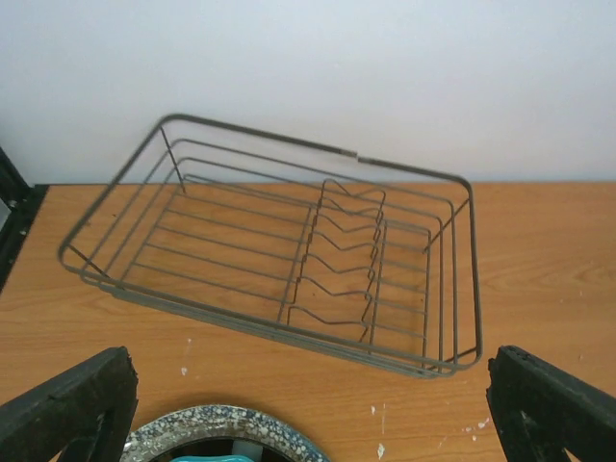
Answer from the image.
more remote of the point at <197, 423> and the point at <27, 254>	The point at <27, 254>
greater camera distance (the point at <184, 223>, the point at <202, 411>)	The point at <184, 223>
the point at <491, 24> depth	17.1 inches
distant one of the point at <496, 286>, the point at <435, 412>	The point at <496, 286>
